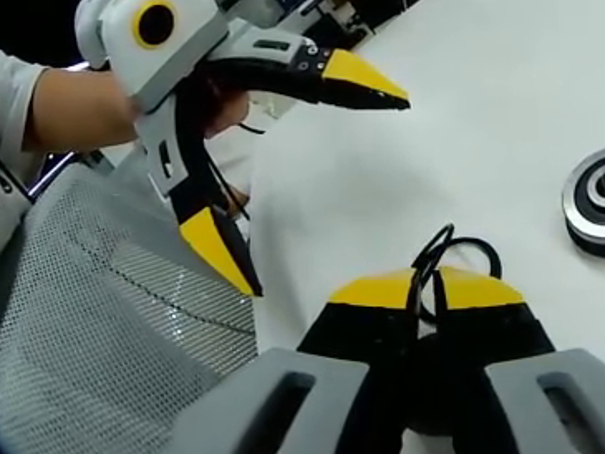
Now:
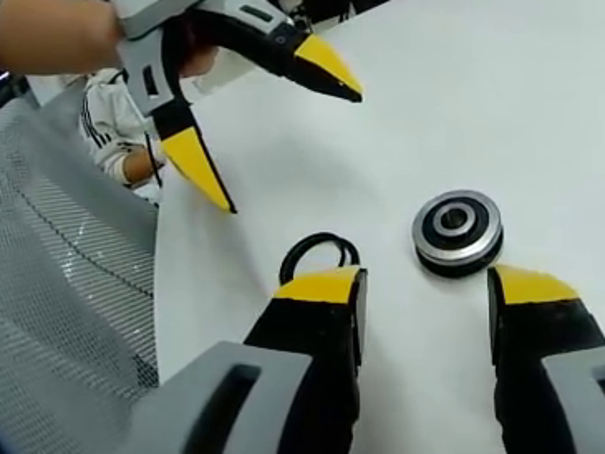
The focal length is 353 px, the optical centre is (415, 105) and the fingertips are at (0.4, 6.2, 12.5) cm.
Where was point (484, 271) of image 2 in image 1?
out of view
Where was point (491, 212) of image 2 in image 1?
out of view
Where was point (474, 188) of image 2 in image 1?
out of view
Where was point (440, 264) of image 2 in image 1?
[602, 243]
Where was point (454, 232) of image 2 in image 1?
out of view
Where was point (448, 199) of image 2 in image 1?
[598, 161]
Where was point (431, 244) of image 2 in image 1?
[589, 220]
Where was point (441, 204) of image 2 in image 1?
[592, 169]
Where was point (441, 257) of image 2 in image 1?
[603, 235]
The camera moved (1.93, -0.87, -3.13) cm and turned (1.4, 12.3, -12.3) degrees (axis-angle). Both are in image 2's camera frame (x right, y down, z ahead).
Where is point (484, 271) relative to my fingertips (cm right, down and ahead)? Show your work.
Match in image 1: out of view, so can't triangulate
Depth ≈ 14.6 cm
Right of the camera ≈ 3.1 cm
Down from the camera ≈ 7.6 cm
From the fingertips = (right, down, depth) - fingertips = (3.1, 7.6, 14.6) - (0.4, 6.2, 12.5) = (2.7, 1.4, 2.1) cm
Between the fingers? no
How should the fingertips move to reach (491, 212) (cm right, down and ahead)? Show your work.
Match in image 1: out of view, so can't triangulate
Depth ≈ 15.2 cm
Right of the camera ≈ 3.4 cm
Down from the camera ≈ 4.8 cm
From the fingertips = (right, down, depth) - fingertips = (3.4, 4.8, 15.2) - (0.4, 6.2, 12.5) = (3.0, -1.4, 2.7) cm
Between the fingers? no
